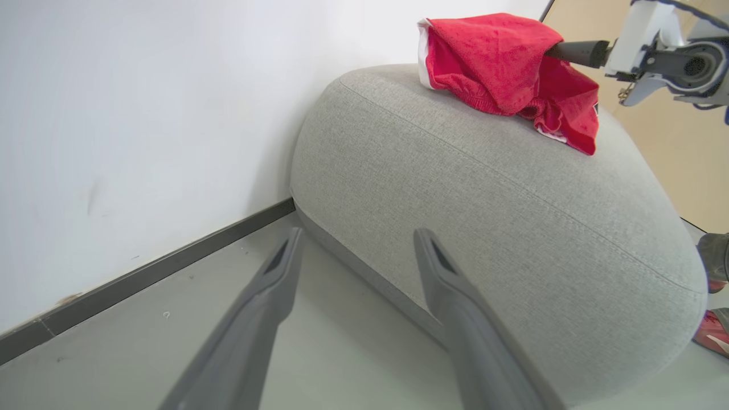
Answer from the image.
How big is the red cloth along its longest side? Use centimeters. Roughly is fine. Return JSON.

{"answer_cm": 22}

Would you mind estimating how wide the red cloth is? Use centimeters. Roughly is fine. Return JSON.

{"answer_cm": 12}

